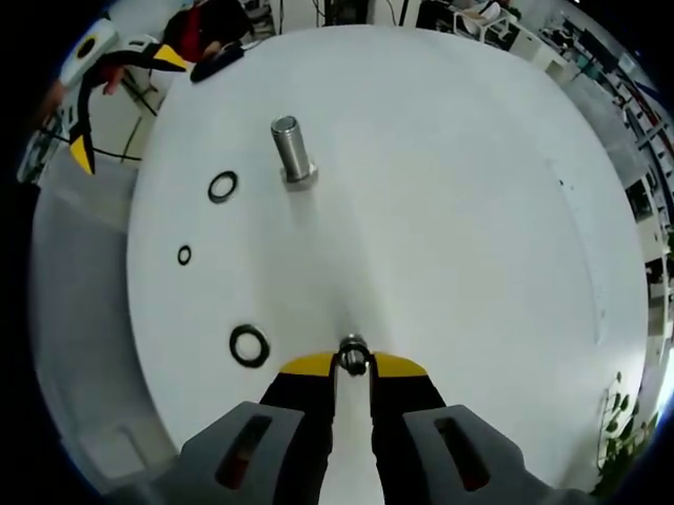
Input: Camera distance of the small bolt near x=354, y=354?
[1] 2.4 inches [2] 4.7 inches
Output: [2]
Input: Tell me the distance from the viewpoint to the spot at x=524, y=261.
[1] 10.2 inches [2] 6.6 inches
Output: [2]
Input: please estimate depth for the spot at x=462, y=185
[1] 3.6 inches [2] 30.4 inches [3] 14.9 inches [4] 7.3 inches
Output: [4]
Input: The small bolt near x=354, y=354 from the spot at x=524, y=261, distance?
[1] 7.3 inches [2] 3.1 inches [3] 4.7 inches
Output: [1]
